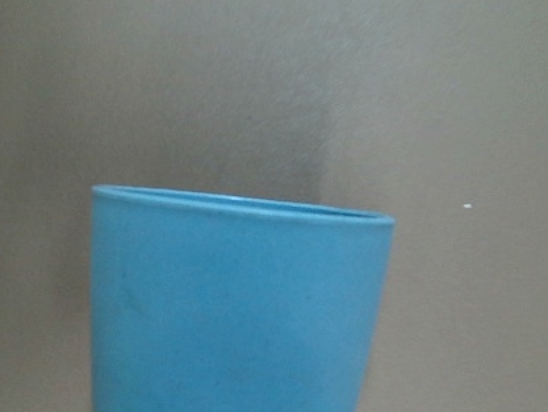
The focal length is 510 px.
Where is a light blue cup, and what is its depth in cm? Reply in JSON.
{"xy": [235, 304], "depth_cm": 10.5}
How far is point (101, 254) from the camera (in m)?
0.116
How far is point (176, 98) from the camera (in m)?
0.217
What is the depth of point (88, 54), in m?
0.217
